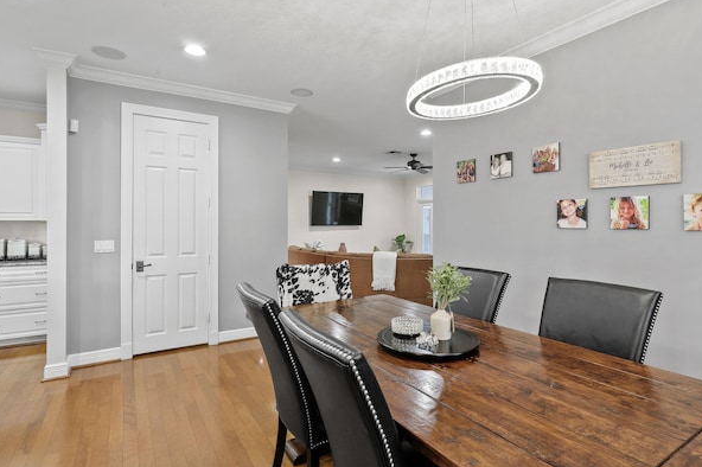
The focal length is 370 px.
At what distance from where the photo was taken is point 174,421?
2448 mm

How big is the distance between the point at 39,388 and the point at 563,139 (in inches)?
174

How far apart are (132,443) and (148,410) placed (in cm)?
39

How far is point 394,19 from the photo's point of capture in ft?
8.11

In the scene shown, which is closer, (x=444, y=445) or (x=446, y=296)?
(x=444, y=445)

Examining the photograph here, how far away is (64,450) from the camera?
7.07 ft

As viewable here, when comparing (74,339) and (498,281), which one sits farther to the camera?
(74,339)

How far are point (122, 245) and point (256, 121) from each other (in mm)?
1856

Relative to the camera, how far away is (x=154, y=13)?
2.44m

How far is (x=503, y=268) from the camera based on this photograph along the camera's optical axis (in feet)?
10.3

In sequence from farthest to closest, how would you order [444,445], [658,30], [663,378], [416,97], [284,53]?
[284,53] → [658,30] → [416,97] → [663,378] → [444,445]

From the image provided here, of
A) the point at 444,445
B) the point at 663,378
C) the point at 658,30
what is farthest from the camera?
the point at 658,30

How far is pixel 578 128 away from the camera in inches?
102

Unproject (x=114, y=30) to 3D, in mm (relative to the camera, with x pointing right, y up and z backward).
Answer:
(-1682, 1449, -2640)

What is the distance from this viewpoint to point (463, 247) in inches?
139

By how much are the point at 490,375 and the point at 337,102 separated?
3.51 meters

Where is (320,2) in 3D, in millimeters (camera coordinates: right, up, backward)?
(-188, 1450, -2306)

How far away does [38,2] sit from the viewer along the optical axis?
2.35 metres

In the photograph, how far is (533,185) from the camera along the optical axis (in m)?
2.90

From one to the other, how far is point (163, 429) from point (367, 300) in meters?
1.52

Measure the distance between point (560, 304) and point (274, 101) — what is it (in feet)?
11.4

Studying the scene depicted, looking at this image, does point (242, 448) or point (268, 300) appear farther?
point (242, 448)

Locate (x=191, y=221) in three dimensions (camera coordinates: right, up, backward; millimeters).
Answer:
(-1620, 128, -3794)
